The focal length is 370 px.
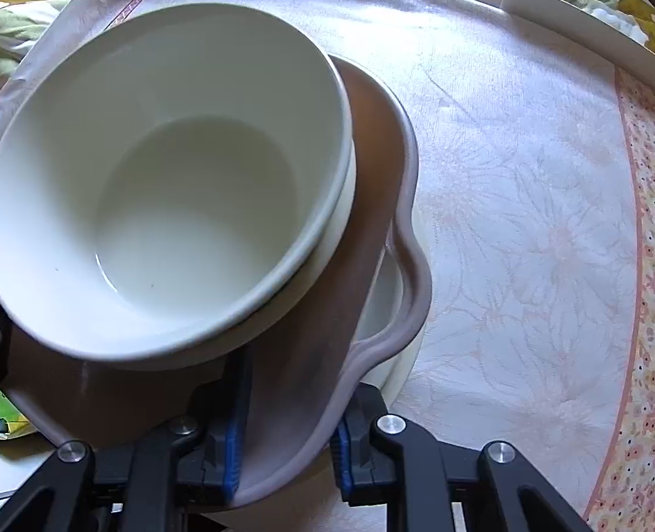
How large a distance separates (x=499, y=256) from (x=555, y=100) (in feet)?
0.444

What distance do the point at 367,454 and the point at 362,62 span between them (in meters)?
0.222

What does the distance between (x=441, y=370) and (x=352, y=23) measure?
0.766ft

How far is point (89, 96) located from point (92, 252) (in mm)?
59

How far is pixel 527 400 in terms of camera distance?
15.5 cm

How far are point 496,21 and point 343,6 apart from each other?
0.123 metres

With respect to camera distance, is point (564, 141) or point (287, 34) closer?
point (287, 34)

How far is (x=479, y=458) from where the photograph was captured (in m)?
0.073

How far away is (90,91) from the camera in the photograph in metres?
0.101

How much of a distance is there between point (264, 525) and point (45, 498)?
125mm

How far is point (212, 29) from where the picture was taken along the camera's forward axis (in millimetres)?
99

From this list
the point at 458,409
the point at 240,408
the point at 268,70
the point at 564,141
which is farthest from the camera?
the point at 564,141

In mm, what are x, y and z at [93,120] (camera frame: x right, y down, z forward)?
(-85, -54, 108)

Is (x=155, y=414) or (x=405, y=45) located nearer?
(x=155, y=414)

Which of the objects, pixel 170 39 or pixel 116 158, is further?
pixel 116 158

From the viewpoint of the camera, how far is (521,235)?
0.179 metres

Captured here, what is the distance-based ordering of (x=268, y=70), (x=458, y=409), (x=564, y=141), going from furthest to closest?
(x=564, y=141), (x=458, y=409), (x=268, y=70)

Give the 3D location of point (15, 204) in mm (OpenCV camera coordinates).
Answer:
(-100, -20, 87)

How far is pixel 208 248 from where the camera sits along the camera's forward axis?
0.117 m

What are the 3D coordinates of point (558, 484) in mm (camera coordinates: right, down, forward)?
(126, 113, 140)

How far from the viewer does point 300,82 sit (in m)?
0.101

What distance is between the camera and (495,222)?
0.181 metres

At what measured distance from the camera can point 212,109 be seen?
0.407ft
